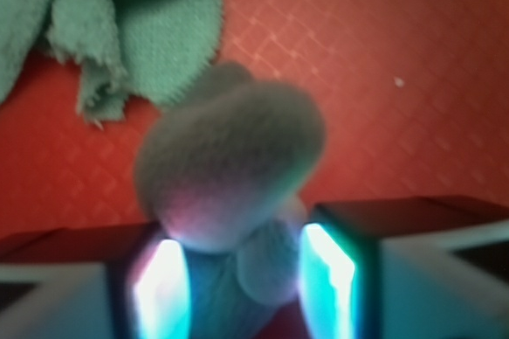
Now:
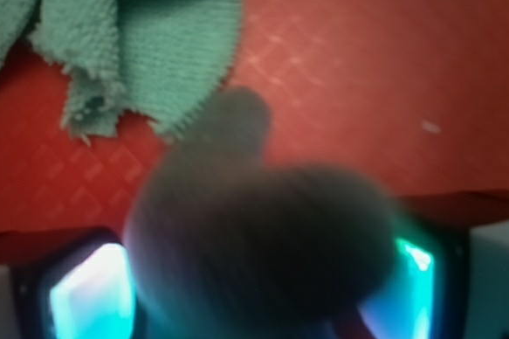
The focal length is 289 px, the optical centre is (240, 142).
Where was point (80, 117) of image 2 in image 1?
[92, 104]
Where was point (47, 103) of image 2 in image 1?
[62, 98]
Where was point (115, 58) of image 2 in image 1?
[117, 48]
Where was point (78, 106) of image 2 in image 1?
[89, 92]
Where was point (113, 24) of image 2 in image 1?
[113, 22]
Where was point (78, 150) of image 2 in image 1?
[92, 135]
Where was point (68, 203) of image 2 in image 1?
[88, 182]
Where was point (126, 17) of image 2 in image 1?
[123, 17]
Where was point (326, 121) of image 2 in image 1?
[306, 87]
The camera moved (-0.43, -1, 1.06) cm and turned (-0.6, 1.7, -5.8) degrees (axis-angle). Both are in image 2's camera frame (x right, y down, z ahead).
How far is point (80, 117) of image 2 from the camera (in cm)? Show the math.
Match in image 1: (92, 104)
Lens distortion: small
With the camera's turn undone = (92, 104) rotated by (0.6, -1.7, 5.8) degrees = (86, 85)
Parallax in y = 85 − 117 = -32 px
Pixels from centre = 85 − 142 = -57 px
Depth = (focal length × move down − pixels from centre × move ahead) / parallax = (289 × (-1) − (-57) × 1.06) / (-32) = (-289 − (-60.42)) / (-32) = -228.58 / (-32) = 7.1 cm
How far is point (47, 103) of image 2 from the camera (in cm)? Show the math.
Match in image 1: (62, 98)
Lens distortion: too large to triangulate
Estimated depth ≈ 7.7 cm
